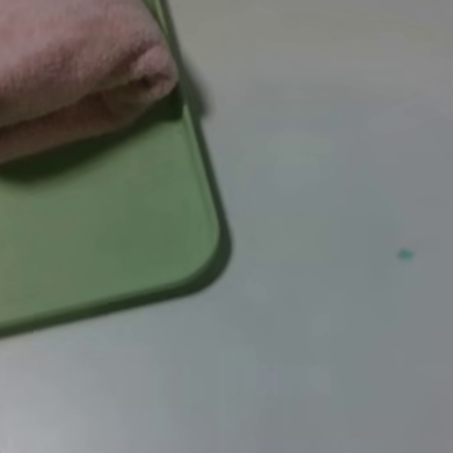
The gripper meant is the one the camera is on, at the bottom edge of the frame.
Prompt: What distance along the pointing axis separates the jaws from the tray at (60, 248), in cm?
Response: about 25.7 centimetres

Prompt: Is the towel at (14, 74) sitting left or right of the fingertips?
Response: left

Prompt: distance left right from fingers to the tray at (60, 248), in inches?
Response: left: 4.4 inches

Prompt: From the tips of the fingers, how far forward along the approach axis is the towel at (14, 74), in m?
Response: about 0.273 metres

